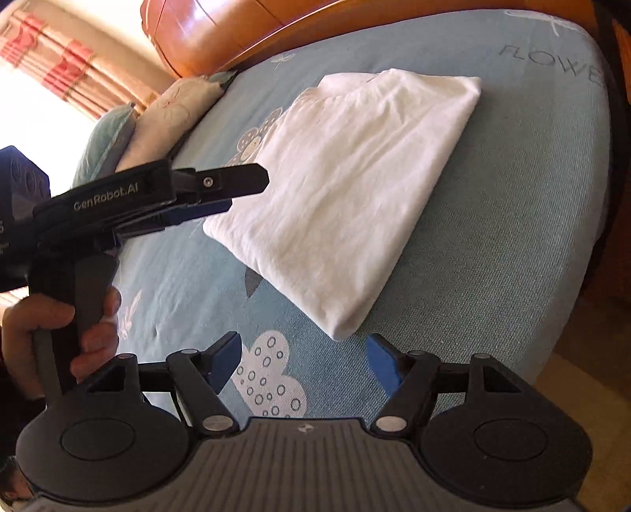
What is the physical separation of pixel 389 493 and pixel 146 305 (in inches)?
19.73

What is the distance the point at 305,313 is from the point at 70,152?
2.720 meters

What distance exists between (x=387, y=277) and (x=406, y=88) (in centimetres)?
15.9

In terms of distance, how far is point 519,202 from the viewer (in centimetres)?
13.5

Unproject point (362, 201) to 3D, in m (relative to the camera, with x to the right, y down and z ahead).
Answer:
(0.041, -0.049, 0.201)

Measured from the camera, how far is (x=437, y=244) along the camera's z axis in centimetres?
16.5

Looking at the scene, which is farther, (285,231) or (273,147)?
(273,147)

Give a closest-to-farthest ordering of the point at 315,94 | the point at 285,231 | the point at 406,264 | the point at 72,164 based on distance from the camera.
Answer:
the point at 406,264 → the point at 285,231 → the point at 315,94 → the point at 72,164

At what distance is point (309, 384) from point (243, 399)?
0.071m

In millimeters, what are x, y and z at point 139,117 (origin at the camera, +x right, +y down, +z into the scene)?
(-629, -582, 874)

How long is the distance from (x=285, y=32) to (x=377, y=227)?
2.034ft

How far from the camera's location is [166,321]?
14.56 inches

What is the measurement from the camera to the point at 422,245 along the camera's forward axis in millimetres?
172

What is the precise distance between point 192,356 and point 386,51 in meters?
0.408

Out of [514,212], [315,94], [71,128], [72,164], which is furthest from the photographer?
[72,164]

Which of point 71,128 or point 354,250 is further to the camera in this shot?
point 71,128

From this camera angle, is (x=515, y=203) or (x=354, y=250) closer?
(x=515, y=203)

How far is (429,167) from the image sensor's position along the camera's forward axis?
17.2cm

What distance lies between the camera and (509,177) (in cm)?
14.4

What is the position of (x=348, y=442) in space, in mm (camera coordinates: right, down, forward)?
(9, 35, 52)

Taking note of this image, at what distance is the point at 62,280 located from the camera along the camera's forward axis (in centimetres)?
12.5

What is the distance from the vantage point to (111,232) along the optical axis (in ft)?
0.444

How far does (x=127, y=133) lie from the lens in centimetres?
81.6
